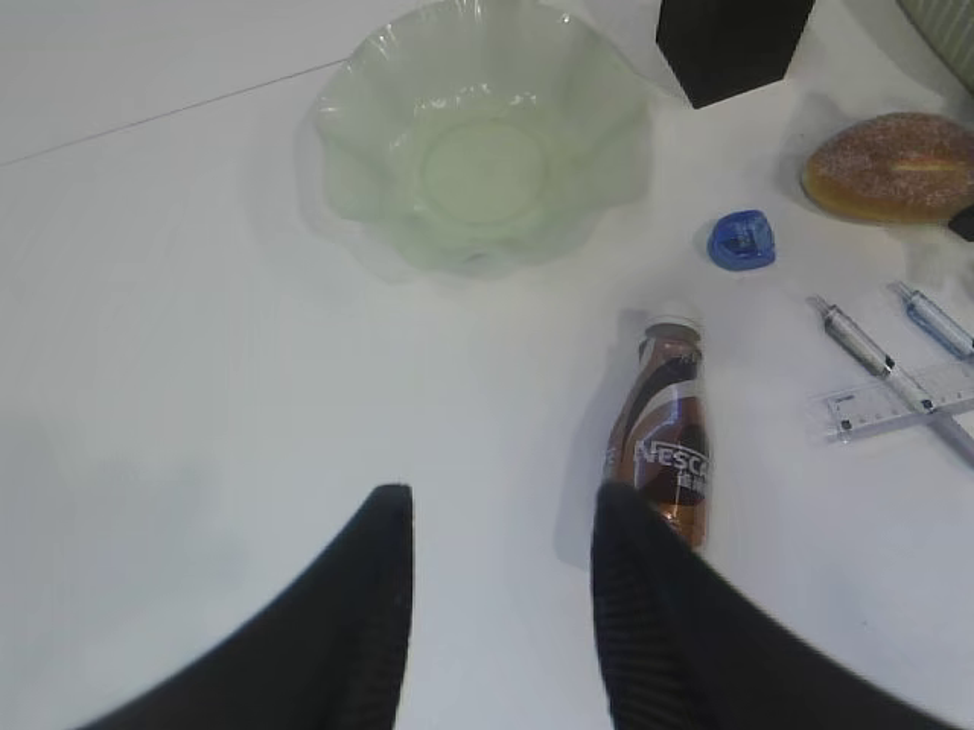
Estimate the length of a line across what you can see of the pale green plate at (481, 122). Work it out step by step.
Real span: about 21.3 cm
Edges: (325, 143), (645, 117)
Span in pixels = sqrt((645 - 325)^2 + (143 - 117)^2) = 321 px
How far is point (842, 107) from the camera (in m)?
0.541
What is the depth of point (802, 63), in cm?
55.7
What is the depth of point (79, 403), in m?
0.498
